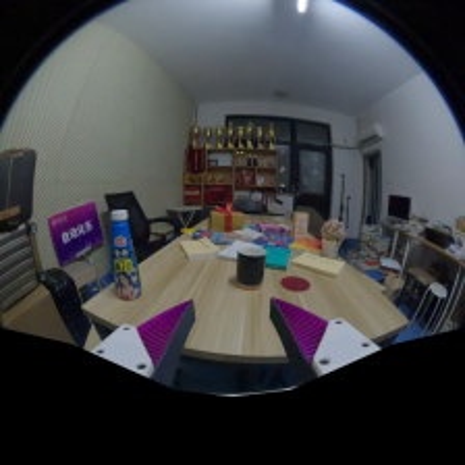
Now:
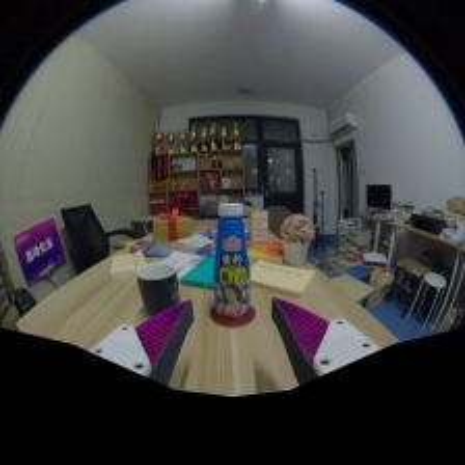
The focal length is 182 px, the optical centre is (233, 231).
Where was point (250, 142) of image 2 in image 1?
[283, 143]
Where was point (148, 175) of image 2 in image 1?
[184, 167]
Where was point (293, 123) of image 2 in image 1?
[325, 128]
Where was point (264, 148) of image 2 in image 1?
[297, 150]
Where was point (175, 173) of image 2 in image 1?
[211, 167]
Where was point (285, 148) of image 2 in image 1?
[316, 152]
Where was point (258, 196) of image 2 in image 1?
[288, 195]
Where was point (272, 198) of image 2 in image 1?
[302, 198]
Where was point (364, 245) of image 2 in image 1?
[382, 252]
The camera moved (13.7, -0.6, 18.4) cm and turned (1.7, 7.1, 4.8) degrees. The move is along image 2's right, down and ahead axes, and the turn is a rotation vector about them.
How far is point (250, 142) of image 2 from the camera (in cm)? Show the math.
In image 1: (283, 143)
Lens distortion: too large to triangulate
Depth by eye: about 335.8 cm
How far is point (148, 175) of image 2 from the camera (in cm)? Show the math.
In image 1: (184, 167)
Lens distortion: too large to triangulate
Depth by eye: about 307.9 cm
